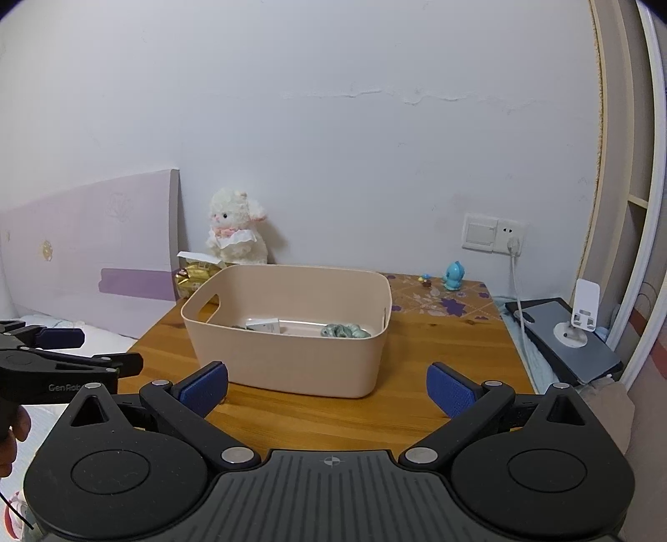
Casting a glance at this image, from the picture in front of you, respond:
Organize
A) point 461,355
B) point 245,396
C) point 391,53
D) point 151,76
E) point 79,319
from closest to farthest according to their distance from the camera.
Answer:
1. point 245,396
2. point 461,355
3. point 391,53
4. point 151,76
5. point 79,319

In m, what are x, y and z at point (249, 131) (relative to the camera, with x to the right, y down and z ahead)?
(-0.213, -0.406, 0.691)

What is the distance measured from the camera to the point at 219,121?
27.00 inches

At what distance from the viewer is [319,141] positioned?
68.3 cm

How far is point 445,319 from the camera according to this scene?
606 millimetres

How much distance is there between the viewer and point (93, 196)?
783 mm

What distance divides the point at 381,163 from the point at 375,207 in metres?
0.111

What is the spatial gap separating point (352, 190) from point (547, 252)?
555 mm

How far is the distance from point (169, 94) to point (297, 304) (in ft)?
2.328

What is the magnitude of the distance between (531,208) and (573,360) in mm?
390

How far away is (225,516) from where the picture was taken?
0.039 metres

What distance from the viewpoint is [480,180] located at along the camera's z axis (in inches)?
25.94

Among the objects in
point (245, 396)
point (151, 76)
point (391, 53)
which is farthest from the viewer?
point (151, 76)

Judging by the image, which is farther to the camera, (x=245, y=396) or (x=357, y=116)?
(x=357, y=116)

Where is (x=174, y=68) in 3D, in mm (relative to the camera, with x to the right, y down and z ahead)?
(-448, -630, 618)

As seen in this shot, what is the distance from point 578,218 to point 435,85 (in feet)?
1.700

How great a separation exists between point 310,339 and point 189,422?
0.958 ft

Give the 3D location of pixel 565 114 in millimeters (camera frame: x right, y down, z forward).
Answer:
(583, -450, 522)

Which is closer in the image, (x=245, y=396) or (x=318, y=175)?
(x=245, y=396)

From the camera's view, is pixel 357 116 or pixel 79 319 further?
pixel 79 319

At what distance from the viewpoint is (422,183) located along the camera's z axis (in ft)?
2.267

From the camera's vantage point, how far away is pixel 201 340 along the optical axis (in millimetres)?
397

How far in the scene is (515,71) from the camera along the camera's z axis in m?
0.507
